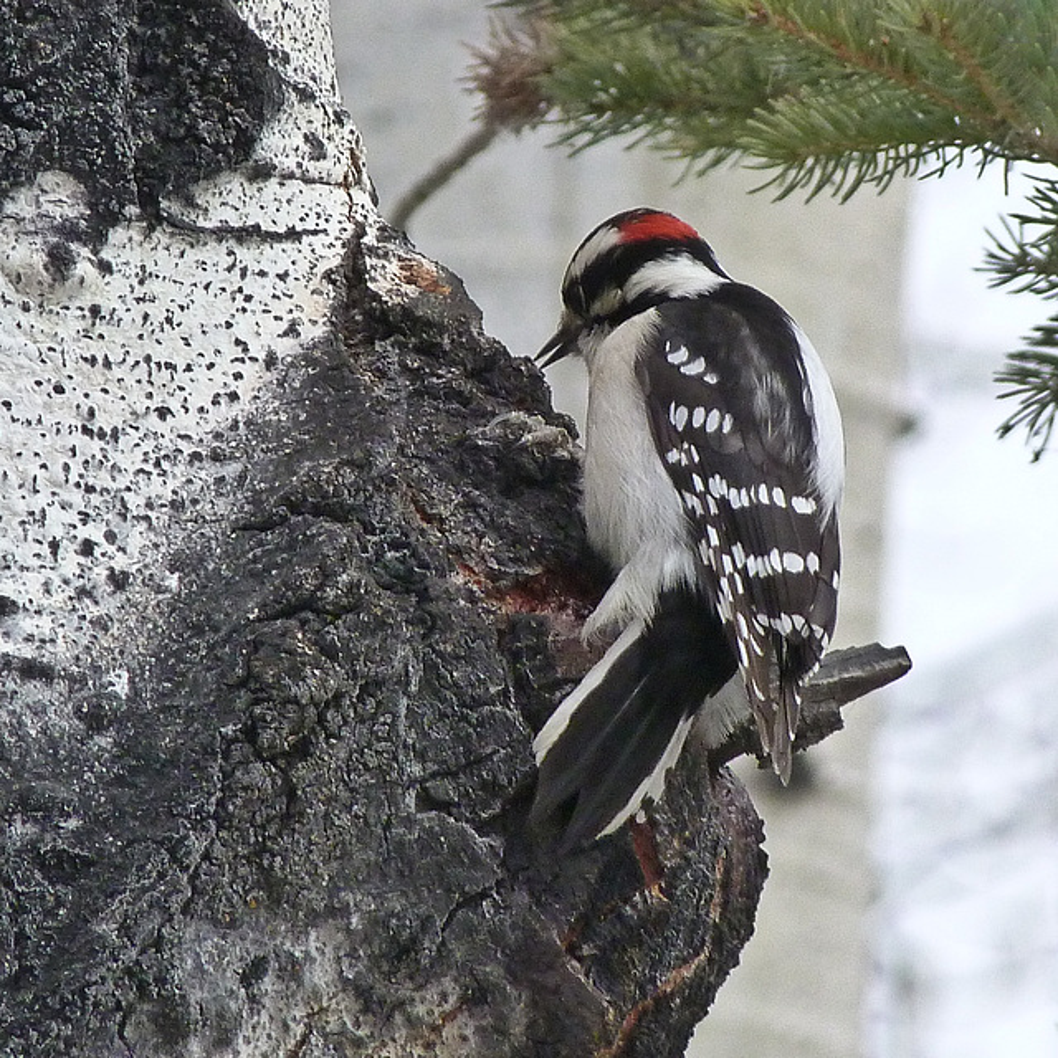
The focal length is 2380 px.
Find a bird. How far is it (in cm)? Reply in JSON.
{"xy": [690, 516], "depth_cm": 47.0}
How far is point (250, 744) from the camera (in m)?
0.380
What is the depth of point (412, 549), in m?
0.402
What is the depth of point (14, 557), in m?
0.377
